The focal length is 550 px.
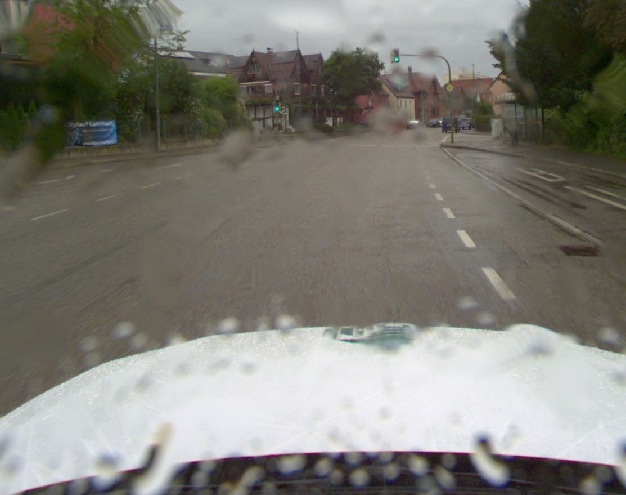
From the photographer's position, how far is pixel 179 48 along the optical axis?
2585 centimetres

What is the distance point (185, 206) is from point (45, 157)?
38.4ft

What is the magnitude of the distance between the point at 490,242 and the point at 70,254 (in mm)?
5101

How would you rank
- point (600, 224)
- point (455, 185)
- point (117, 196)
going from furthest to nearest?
point (455, 185) > point (117, 196) > point (600, 224)

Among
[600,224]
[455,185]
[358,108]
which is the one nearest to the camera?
[600,224]

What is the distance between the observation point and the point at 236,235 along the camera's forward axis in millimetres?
7811

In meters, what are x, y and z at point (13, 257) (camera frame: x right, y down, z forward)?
(-3.44, 0.04, 6.85)

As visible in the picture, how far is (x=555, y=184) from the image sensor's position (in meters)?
12.1

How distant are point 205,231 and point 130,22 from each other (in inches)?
778

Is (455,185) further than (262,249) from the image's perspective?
Yes

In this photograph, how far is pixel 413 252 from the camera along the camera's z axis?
21.9 feet

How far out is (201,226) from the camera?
8.53 m

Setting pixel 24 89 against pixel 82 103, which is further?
pixel 82 103

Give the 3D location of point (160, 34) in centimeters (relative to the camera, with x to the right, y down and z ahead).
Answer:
(-742, -1015, 2574)

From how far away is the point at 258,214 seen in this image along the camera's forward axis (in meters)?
9.56

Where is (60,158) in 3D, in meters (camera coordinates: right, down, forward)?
(-8.99, -3.23, 20.23)

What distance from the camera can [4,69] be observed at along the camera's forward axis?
1944 centimetres

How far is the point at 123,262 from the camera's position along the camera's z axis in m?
6.47

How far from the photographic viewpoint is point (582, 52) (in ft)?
67.4

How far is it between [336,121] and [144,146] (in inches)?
1996

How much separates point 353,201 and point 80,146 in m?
14.1

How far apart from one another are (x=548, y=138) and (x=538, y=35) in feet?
26.8

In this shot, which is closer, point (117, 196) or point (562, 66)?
point (117, 196)
